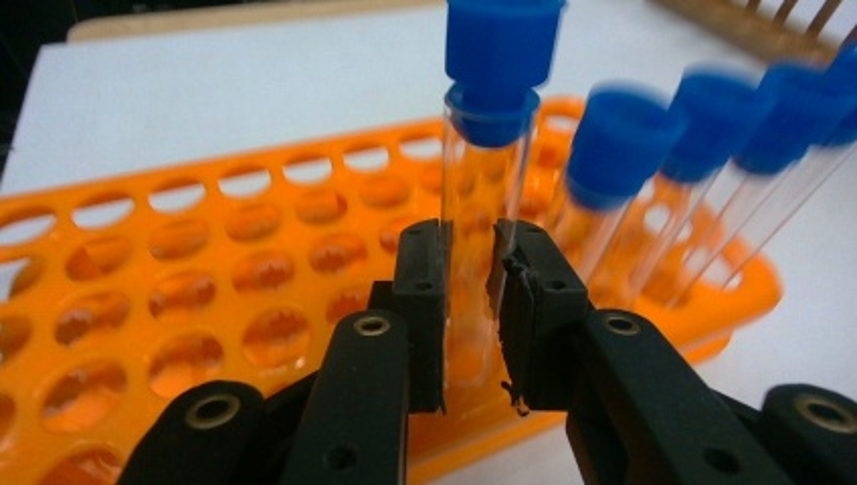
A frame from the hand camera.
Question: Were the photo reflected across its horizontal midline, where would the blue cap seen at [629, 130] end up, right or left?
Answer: right

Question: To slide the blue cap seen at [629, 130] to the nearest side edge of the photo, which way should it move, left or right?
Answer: right

